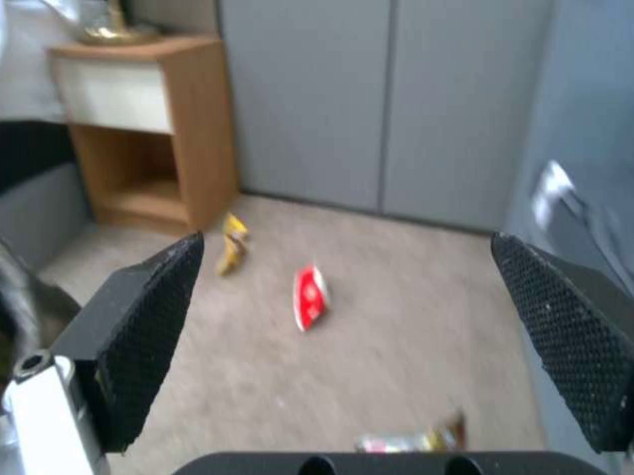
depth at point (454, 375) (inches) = 26.3
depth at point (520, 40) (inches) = 32.7
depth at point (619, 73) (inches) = 25.8
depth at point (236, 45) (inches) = 43.8
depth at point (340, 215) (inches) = 45.4
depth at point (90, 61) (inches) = 36.5
